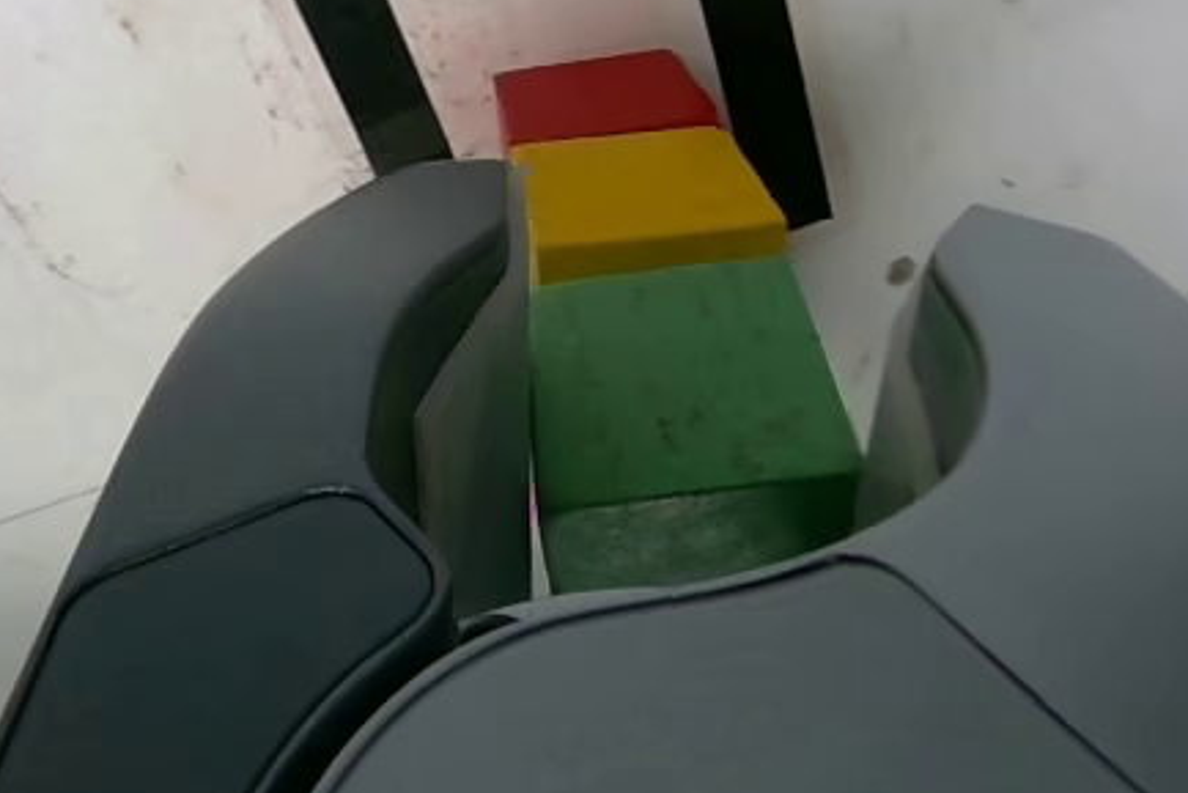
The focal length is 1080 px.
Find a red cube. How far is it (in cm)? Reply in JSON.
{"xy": [646, 89], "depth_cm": 21.2}
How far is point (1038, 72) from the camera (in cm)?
24.2
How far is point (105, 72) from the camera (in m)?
0.224
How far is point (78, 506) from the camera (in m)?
0.283
